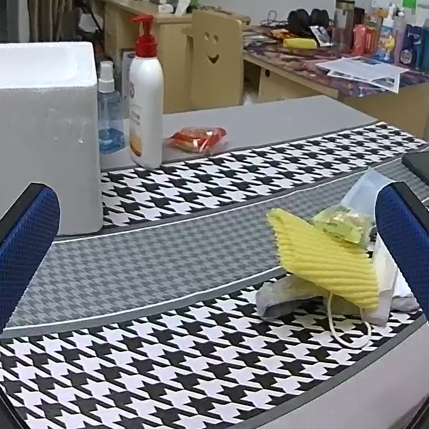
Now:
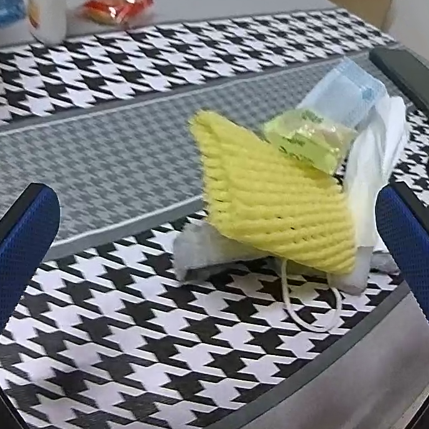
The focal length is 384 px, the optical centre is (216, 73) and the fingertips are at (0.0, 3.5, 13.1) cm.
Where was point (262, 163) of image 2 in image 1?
[310, 236]
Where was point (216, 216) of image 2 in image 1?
[285, 262]
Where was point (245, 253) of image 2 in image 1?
[302, 293]
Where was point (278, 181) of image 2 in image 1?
[320, 246]
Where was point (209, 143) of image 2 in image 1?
[278, 225]
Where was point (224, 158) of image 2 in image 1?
[287, 232]
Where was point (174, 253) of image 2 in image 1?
[256, 303]
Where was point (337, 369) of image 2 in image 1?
[367, 372]
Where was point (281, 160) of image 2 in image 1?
[323, 236]
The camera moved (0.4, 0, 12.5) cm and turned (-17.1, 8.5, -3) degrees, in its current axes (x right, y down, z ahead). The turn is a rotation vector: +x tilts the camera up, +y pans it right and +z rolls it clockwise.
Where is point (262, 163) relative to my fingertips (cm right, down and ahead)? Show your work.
In image 1: (310, 236)
Lens distortion: too large to triangulate
Depth ≈ 16.5 cm
Right of the camera = (x − centre x) × depth ÷ focal length = (262 − 216) × 16.5 ÷ 384 = 2.0 cm
Down from the camera = (y − centre y) × depth ÷ focal length = (163 − 73) × 16.5 ÷ 384 = 3.9 cm
Offset = (right, down, depth) − fingertips = (2.0, 3.9, 16.5) − (0.0, 3.5, 13.1) = (2.0, 0.4, 3.4) cm
Between the fingers? no
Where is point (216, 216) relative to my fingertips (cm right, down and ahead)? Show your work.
In image 1: (285, 262)
Lens distortion: too large to triangulate
Depth ≈ 13.0 cm
Right of the camera ≈ 0.0 cm
Down from the camera ≈ 5.1 cm
Offset = (right, down, depth) − fingertips = (0.0, 5.1, 13.0) − (0.0, 3.5, 13.1) = (0.0, 1.6, -0.1) cm
Between the fingers? maybe
